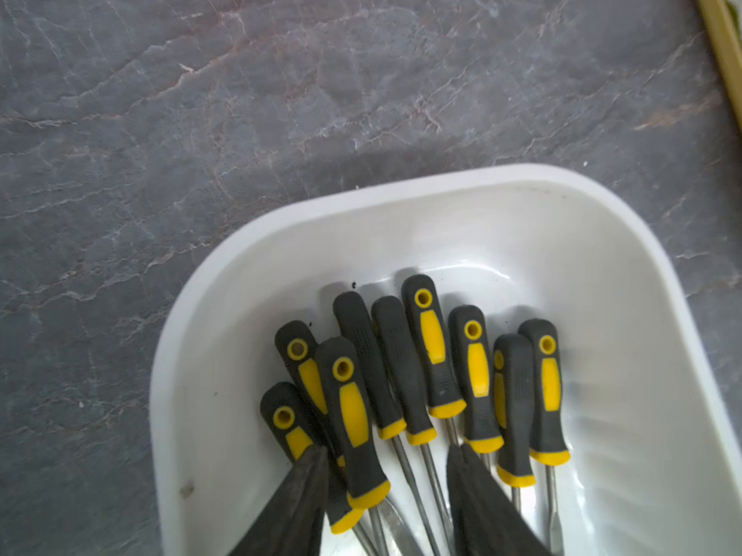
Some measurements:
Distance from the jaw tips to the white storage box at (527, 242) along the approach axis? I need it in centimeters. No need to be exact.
7
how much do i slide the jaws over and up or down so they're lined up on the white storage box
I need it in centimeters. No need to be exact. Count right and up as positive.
(+6, +4)
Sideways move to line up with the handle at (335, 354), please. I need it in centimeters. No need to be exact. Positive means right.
-2
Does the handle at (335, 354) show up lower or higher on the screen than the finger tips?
higher
